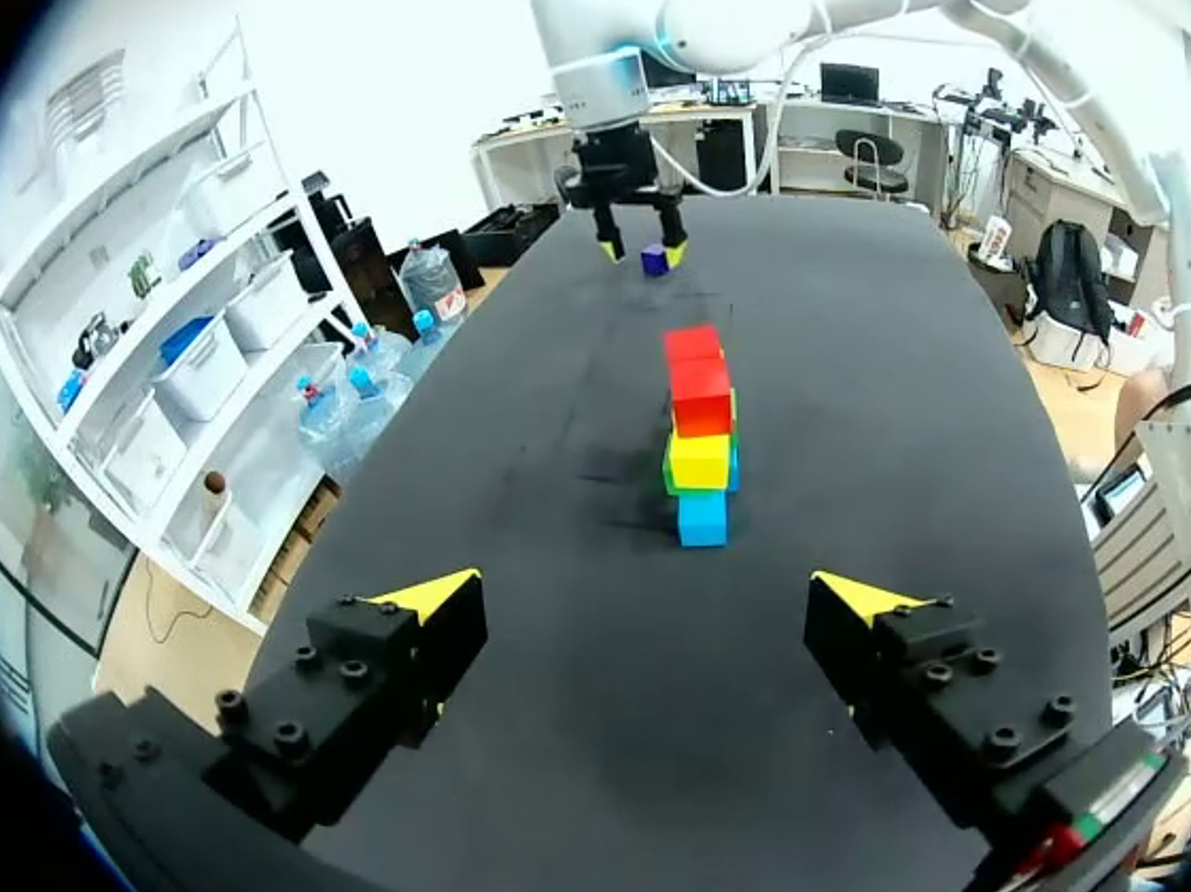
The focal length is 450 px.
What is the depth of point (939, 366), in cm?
37.3
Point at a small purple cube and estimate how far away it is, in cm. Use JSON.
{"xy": [652, 258], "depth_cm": 54.4}
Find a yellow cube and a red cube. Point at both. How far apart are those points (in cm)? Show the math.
Yellow cube: at (699, 459), depth ≈ 24.0 cm
Red cube: at (699, 383), depth ≈ 23.2 cm
Offset across the image ≈ 4.1 cm
Depth offset = 24.0 - 23.2 = 0.8 cm
Total distance = √(offset across the image² + depth offset²) = √(4.1² + 0.8²) = 4.2 cm
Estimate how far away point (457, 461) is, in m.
0.38
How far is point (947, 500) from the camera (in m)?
0.28
